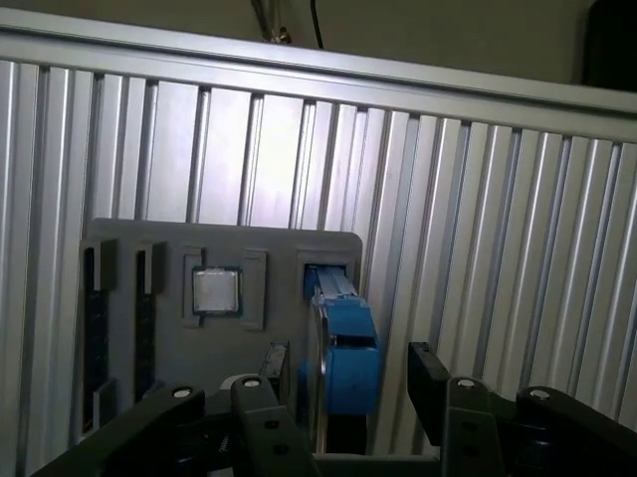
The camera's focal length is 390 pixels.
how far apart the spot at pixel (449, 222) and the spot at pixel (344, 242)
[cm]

8.3 cm

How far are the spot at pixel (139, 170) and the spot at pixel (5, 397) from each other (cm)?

21.0 cm

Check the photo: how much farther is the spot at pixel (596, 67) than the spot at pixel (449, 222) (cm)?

71.8 cm

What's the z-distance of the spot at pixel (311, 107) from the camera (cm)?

29.4 cm

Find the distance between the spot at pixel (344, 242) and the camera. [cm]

29.6 cm

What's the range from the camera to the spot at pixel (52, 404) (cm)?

30.8 cm

